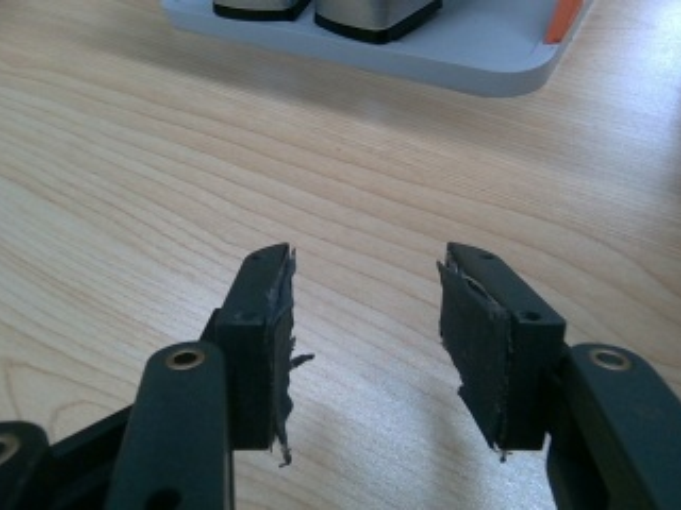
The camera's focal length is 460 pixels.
**which one closer to camera, the point at (7, 122) or the point at (535, 213)?**
the point at (535, 213)

**How far back from the lens is the point at (92, 466)? I need it in cm.**
6.1 centimetres

**Is the point at (535, 175) further back in the scene than the point at (482, 362)?**
yes

**What is the direct line distance between the point at (92, 466) and the point at (535, 175)? I need it in cm.**
16.8 centimetres

**Ranking the point at (394, 296) and the point at (207, 79) by distance from the camera, which comes out farther?**
the point at (207, 79)

**Estimate how far the point at (207, 79) lies from the point at (482, 362) in the physical scene. I need it in cm.**
22.0 centimetres

